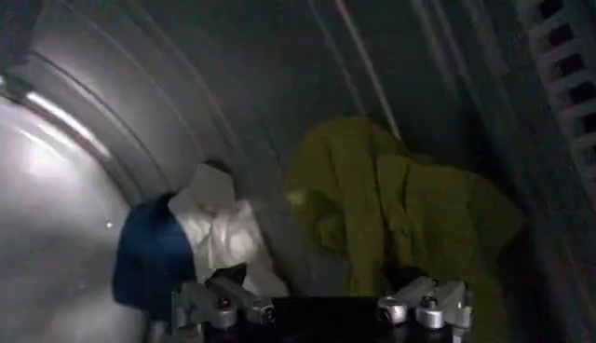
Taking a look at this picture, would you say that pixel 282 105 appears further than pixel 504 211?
Yes

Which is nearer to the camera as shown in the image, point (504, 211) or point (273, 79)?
point (504, 211)

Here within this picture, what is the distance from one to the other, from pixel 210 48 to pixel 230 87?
39mm

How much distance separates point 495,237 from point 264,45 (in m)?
0.235

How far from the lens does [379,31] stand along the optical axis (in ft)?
0.746

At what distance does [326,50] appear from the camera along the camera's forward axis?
9.94 inches

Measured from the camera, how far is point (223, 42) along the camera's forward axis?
0.284m

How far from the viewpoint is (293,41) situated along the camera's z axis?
0.259 meters

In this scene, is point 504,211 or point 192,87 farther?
point 192,87

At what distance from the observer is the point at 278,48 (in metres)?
0.267

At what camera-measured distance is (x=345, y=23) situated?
0.776 ft

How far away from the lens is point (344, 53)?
0.247 metres

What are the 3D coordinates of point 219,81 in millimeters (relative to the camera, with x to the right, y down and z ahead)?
(-79, -94, 306)

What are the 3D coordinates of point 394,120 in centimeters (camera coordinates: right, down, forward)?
(7.8, -4.4, 25.0)

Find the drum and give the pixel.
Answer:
[85,149]

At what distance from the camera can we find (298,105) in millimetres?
283

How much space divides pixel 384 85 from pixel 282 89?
0.092 meters

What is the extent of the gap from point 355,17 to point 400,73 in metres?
0.054
